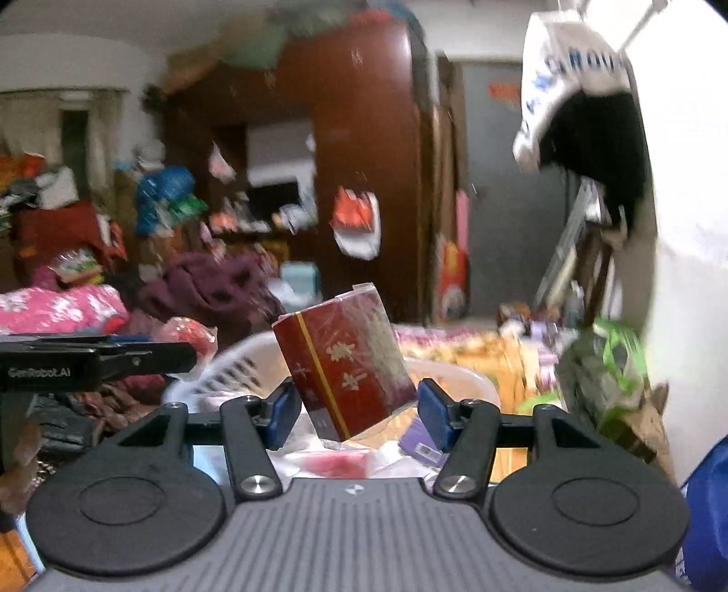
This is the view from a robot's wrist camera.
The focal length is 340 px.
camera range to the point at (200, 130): 2.7 m
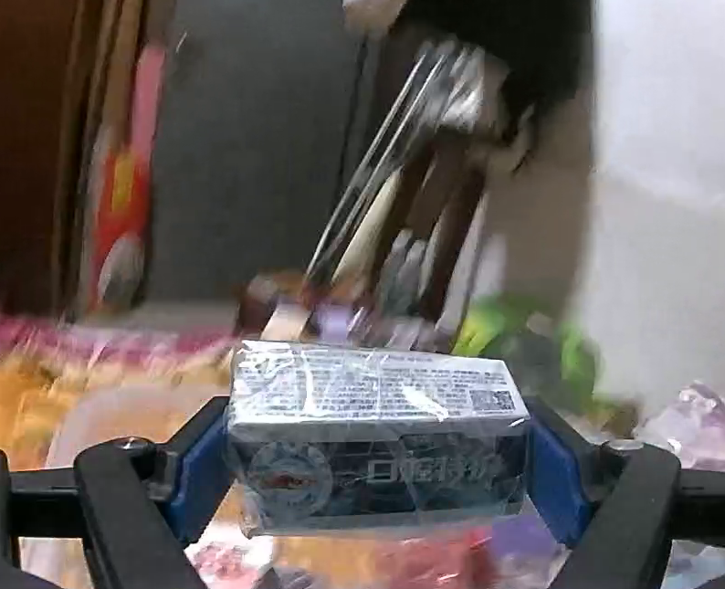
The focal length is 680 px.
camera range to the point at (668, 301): 1.0 m
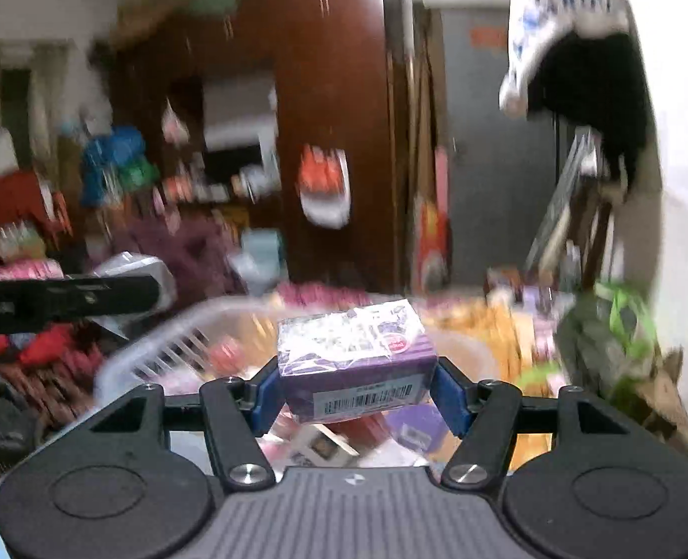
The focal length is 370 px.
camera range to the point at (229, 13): 2.2 m
